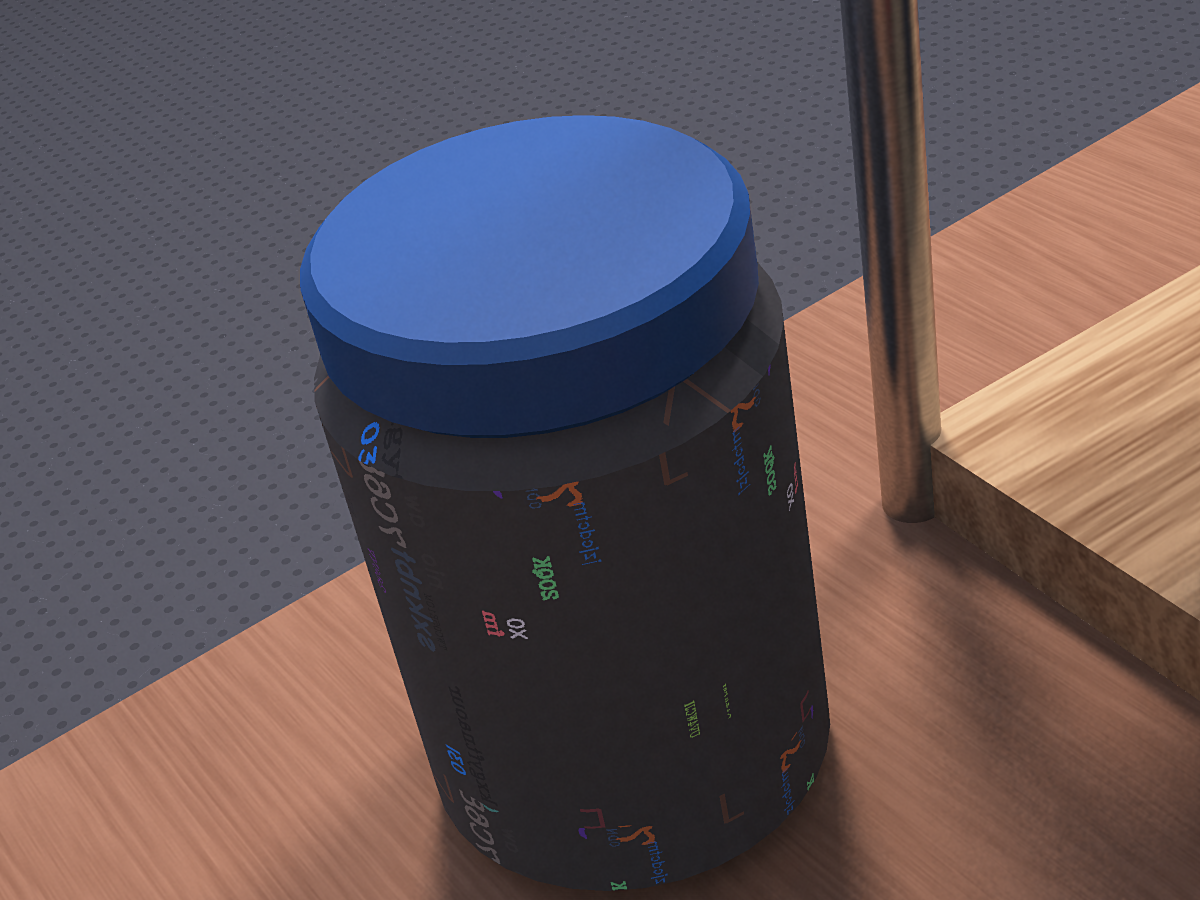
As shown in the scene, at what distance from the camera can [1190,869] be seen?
0.271 m

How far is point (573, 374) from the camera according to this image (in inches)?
8.76

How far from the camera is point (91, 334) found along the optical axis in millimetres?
1678

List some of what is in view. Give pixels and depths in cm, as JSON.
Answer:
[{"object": "jar", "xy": [578, 492], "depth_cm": 23.0}]

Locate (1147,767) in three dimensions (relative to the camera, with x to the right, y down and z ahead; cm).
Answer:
(8.8, 5.1, 28.8)

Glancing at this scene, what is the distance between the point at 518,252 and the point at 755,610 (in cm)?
6.2

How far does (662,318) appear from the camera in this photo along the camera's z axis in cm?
22.4

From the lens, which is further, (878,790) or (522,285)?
(878,790)

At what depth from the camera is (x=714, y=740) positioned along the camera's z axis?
0.864ft

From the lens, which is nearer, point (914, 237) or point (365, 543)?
point (365, 543)

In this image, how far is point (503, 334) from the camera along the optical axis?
222 millimetres

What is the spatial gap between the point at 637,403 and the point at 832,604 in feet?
0.370

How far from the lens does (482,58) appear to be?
201.9 cm

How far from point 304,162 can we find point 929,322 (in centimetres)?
163.5

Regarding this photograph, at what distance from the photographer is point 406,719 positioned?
0.323m

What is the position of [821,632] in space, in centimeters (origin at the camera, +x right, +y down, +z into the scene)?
(4.0, 3.3, 32.4)

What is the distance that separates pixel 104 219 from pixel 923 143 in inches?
65.70

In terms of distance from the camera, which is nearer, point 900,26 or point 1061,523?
point 900,26
